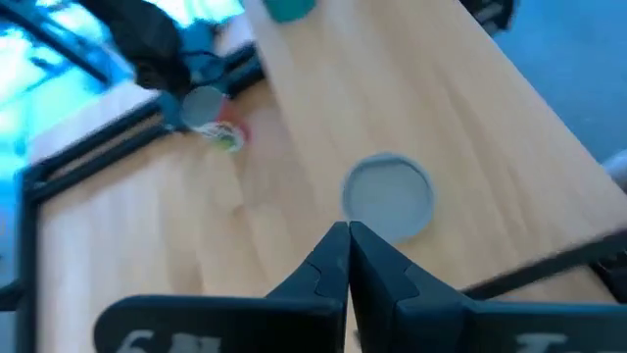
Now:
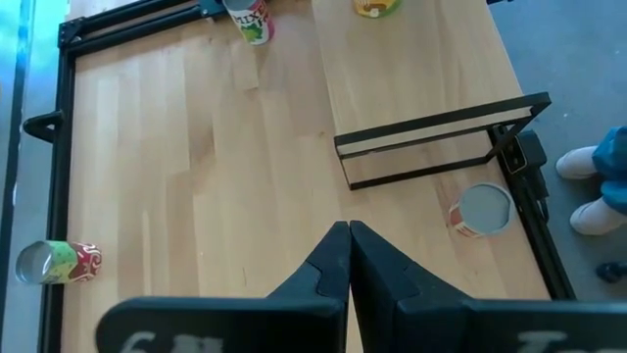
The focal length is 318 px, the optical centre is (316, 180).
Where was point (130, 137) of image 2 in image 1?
[105, 294]
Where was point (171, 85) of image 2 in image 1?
[145, 219]
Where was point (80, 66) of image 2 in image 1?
[44, 214]
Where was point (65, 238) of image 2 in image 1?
out of view
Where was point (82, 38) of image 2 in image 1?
[45, 182]
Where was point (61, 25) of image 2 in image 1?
[24, 173]
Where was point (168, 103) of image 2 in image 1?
[143, 242]
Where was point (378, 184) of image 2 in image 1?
hidden
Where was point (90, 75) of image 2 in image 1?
[55, 223]
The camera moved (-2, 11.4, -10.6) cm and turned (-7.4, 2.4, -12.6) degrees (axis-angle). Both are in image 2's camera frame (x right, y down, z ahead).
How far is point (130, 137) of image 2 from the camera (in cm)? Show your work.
In image 1: (105, 294)
Lens distortion: small
Corrected for the turn = (105, 294) rotated by (7.4, -2.4, 12.6) degrees = (76, 203)
Disparity in y = 203 - 137 = 66 px
Pixels from centre = 203 - 180 = 23 px
Depth = (focal length * move down - pixels from centre * move ahead) / disparity = (318 * 11.4 - 23 * (-10.6)) / 66 = (3625.2 - (-243.8)) / 66 = 3869 / 66 = 58.6 cm
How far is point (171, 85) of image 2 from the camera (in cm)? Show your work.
In image 1: (145, 219)
Lens distortion: small
Corrected for the turn = (145, 219) rotated by (7.4, -2.4, 12.6) degrees = (127, 138)
Disparity in y = 138 - 85 = 53 px
Pixels from centre = 138 - 180 = -42 px
Depth = (focal length * move down - pixels from centre * move ahead) / disparity = (318 * 11.4 - (-42) * (-10.6)) / 53 = (3625.2 - 445.2) / 53 = 3180 / 53 = 60.0 cm
